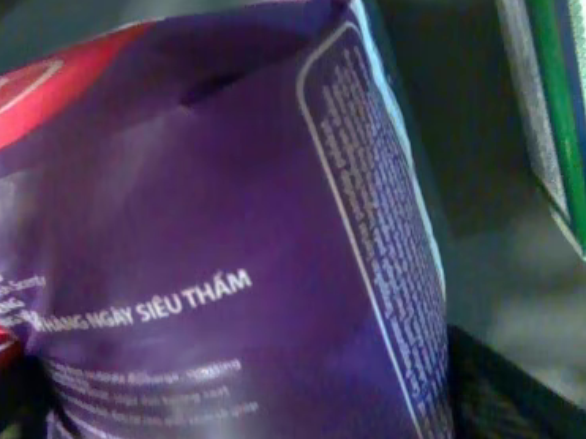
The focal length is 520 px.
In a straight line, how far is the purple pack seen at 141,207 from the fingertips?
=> around 4.8 cm
